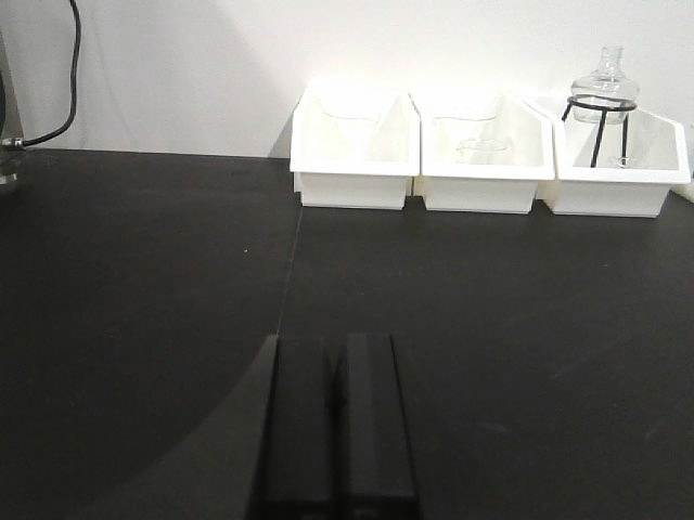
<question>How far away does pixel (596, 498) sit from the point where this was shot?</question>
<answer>0.298 m</answer>
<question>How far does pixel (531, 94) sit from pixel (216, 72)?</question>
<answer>0.481 m</answer>
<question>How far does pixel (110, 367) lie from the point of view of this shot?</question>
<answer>0.387 m</answer>
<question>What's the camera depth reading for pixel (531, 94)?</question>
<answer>0.820 m</answer>
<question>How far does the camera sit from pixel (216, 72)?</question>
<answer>0.815 m</answer>
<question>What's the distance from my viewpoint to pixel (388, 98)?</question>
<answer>0.813 m</answer>
